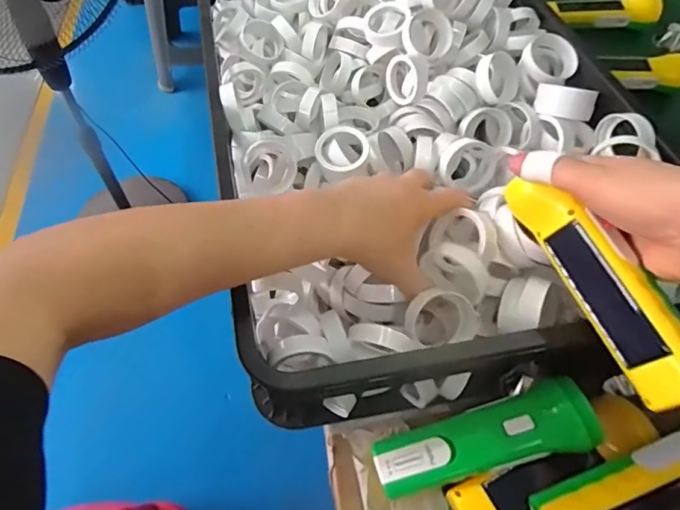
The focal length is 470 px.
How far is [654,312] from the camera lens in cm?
31.0

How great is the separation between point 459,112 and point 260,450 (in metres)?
0.951

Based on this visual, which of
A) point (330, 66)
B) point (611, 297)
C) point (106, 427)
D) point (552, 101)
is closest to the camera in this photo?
point (611, 297)

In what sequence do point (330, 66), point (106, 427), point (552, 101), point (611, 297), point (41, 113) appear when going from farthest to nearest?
point (41, 113), point (106, 427), point (330, 66), point (552, 101), point (611, 297)

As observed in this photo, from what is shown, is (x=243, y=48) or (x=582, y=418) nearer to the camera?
(x=582, y=418)

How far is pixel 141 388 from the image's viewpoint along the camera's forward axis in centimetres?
110.3

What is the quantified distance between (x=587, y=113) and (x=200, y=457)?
3.541 ft

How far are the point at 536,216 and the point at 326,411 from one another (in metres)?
0.230

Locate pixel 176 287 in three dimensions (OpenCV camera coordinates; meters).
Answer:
(-0.102, 0.019, 0.279)

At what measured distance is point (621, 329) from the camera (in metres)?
0.325

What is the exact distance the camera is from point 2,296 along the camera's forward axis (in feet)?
0.759

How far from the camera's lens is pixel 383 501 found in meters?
0.408

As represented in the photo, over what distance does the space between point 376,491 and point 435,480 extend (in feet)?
0.165

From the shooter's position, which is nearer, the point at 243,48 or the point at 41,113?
the point at 243,48

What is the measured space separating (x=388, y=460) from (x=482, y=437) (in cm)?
7.3

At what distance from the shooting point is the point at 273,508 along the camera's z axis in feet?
3.714

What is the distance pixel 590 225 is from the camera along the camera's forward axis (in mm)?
335

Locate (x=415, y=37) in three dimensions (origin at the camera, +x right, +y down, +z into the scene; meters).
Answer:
(0.083, -0.247, 0.517)

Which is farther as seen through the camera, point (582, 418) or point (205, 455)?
point (205, 455)

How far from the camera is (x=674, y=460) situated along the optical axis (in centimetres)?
37.5

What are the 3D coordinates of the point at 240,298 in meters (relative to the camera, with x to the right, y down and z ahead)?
(-0.074, 0.030, 0.334)

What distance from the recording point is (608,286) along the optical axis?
331 mm

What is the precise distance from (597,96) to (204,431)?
106.2cm
